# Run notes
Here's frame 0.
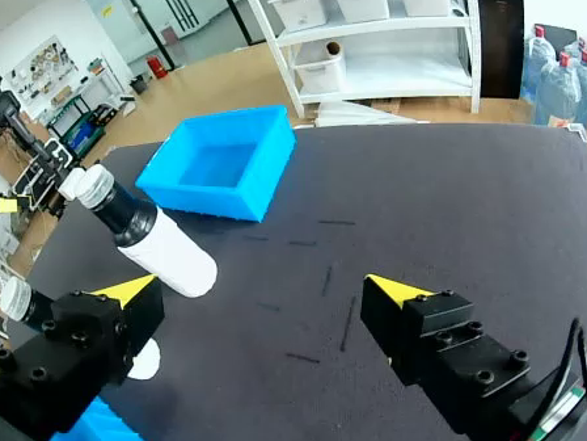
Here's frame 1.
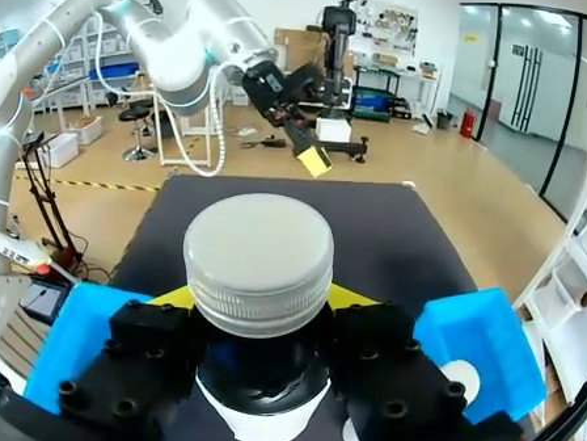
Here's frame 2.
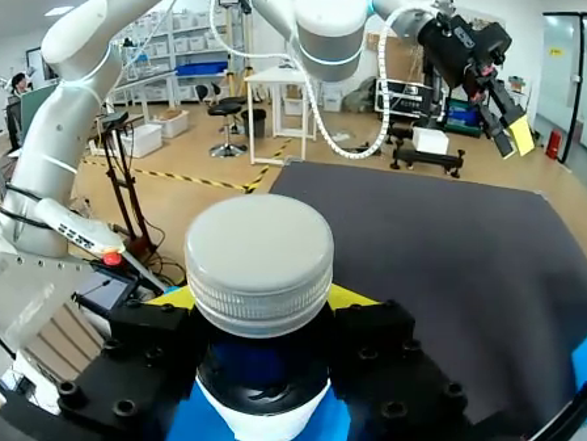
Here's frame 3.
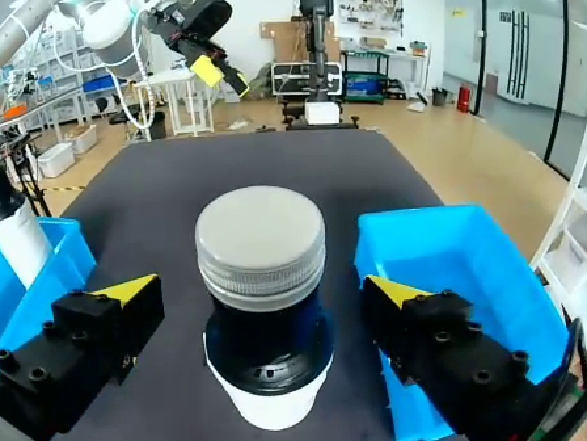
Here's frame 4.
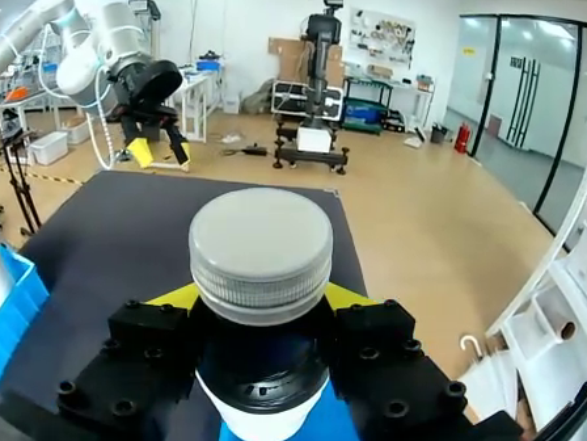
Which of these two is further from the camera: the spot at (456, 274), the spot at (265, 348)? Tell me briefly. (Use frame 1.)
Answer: The more distant is the spot at (456, 274).
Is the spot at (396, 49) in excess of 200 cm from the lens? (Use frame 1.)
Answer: yes
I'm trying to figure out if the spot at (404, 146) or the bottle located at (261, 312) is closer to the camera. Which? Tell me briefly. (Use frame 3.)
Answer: The bottle located at (261, 312) sits closer.
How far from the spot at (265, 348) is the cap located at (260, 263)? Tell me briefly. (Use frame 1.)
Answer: Just about 3.2 cm.
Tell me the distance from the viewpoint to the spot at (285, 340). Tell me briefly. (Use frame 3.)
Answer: Roughly 9.0 cm.
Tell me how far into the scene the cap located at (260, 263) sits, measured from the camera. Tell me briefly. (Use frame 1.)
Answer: Estimated at 7.4 cm.
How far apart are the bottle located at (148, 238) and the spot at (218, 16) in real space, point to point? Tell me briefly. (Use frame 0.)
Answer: They're about 385.1 cm apart.
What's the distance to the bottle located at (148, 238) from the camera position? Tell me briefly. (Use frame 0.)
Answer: Close to 24.2 cm.
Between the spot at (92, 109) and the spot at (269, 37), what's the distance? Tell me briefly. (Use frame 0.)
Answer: Just about 385.9 cm.
